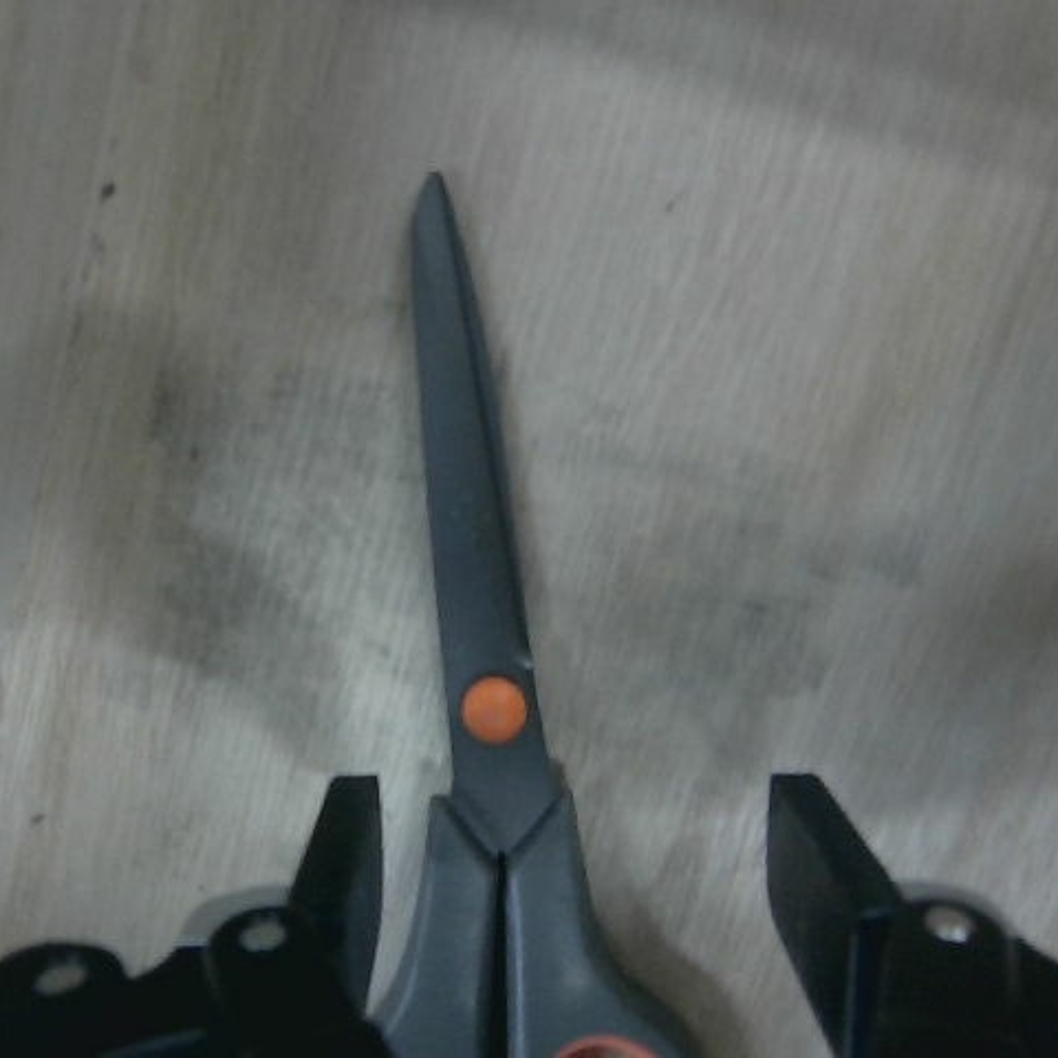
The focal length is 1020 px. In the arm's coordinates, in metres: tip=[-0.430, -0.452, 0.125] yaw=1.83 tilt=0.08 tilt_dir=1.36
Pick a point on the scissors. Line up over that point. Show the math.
Scissors: at (505, 970)
Going straight down, the gripper lands at: (574, 898)
Offset right in the image: about -0.012 m
Offset up in the image: about -0.005 m
Image right, in the arm's axes = (cos(yaw), sin(yaw)) = (cos(1.83), sin(1.83)) = (-0.256, 0.967)
Image up, in the arm's axes = (-sin(yaw), cos(yaw)) = (-0.967, -0.256)
Move = offset right * image right + offset up * image up = -0.012 * (-0.256, 0.967) + (-0.005) * (-0.967, -0.256) = (0.008, -0.010) m
New position = tip + move = (-0.430, -0.452) + (0.008, -0.010) = (-0.422, -0.462) m
Length of the move = sqrt(0.008^2 + (-0.010)^2) = 0.013 m
Lined up before the move (within 0.02 m)? 0.013 < 0.02, so yes
